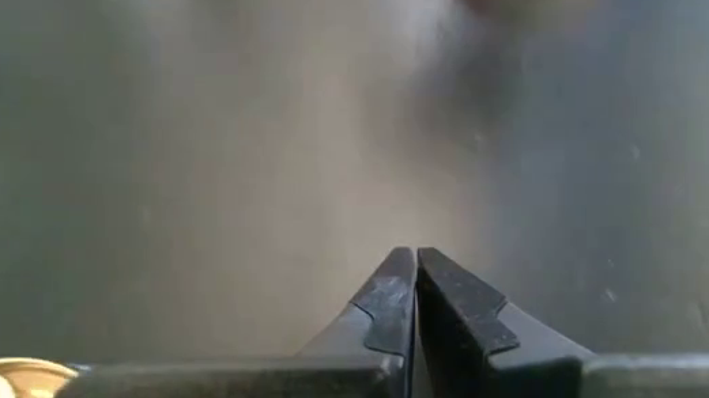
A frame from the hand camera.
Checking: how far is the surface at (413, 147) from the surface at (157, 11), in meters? approximately 0.141 m
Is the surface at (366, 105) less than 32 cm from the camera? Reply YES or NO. YES
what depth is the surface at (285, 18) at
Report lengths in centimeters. approximately 19.2 cm
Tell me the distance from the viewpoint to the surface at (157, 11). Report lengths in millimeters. approximately 206 mm
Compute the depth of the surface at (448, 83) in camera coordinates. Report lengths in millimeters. approximately 165 mm
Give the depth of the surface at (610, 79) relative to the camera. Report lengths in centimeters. approximately 15.5 cm
